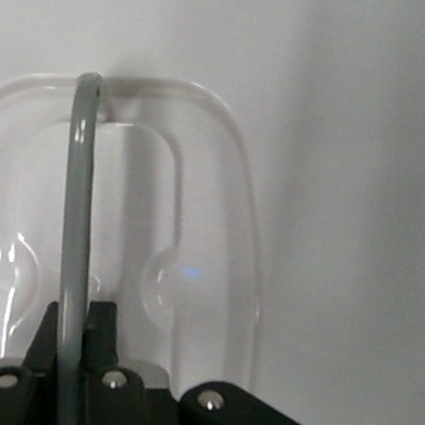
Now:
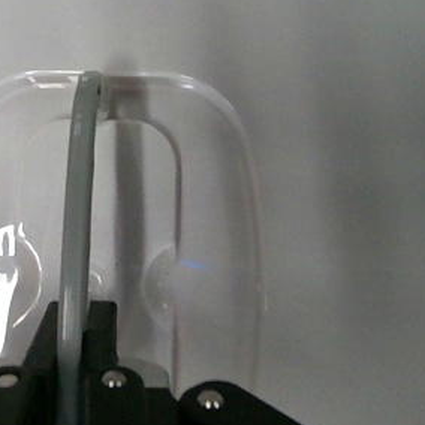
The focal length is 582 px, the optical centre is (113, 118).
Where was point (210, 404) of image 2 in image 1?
on the gripper
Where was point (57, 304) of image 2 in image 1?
on the gripper
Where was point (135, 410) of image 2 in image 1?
on the gripper
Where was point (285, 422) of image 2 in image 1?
on the gripper
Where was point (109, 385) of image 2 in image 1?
on the gripper
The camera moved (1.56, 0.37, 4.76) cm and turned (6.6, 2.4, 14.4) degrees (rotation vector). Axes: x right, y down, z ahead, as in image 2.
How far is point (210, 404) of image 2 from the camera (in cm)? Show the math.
Same point in image 1: it moves with the camera, so can't triangulate
Estimated depth ≈ 10.7 cm
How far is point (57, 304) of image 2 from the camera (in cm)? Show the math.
Same point in image 1: it moves with the camera, so can't triangulate
Estimated depth ≈ 15.6 cm
